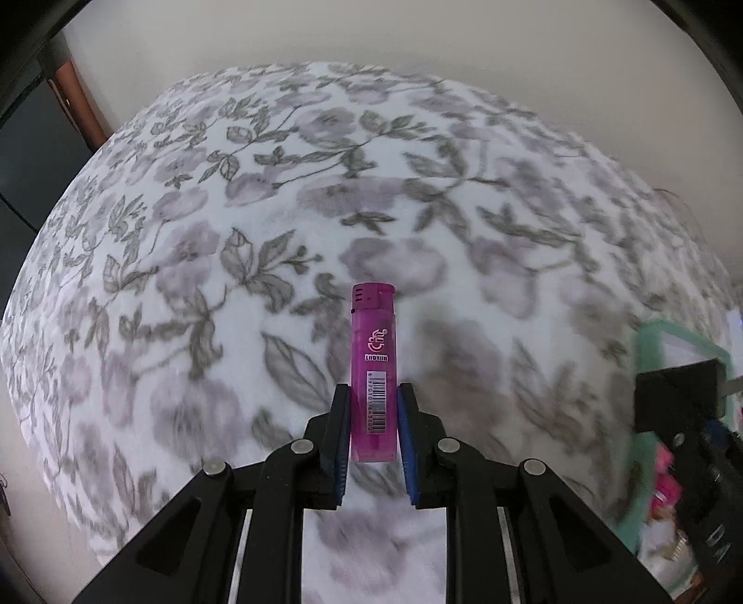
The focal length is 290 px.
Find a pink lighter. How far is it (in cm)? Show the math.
Position in the image: (372, 311)
Endpoints: (374, 282), (374, 461)
Apparent size = 461 - 282 = 179 px
True size: about 8.3 cm
Depth = focal length * true size / apparent size = 290 * 8.3 / 179 = 13.4 cm
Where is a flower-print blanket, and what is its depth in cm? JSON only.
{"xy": [176, 324], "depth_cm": 17.1}
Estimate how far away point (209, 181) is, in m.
0.220
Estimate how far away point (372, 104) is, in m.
0.260
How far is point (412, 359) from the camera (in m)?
0.165
